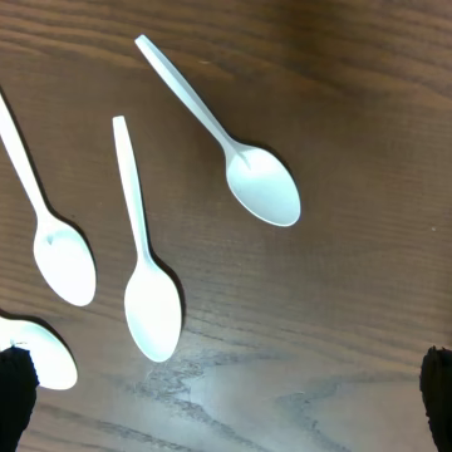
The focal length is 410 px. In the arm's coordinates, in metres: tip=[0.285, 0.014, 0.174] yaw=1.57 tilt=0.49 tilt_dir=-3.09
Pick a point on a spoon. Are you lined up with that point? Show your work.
Spoon: pixel (259, 176)
Spot straight below the gripper: (230, 285)
Gap right in the image ~ 0.019 m
Gap up in the image ~ 0.074 m
Image right, in the arm's axes = (cos(yaw), sin(yaw)) = (cos(1.57), sin(1.57)) = (0.001, 1.000)
Image up, in the arm's axes = (-sin(yaw), cos(yaw)) = (-1.000, 0.001)
Move = gap right * image right + gap up * image up = 0.019 * (0.001, 1.000) + 0.074 * (-1.000, 0.001) = (-0.074, 0.019) m
Target = tip + move = (0.285, 0.014) + (-0.074, 0.019) = (0.211, 0.033) m
Distance to move = sqrt((-0.074)**2 + 0.019**2) = 0.076 m
Lined up (within 0.02 m)? 0.076 >= 0.02, so no
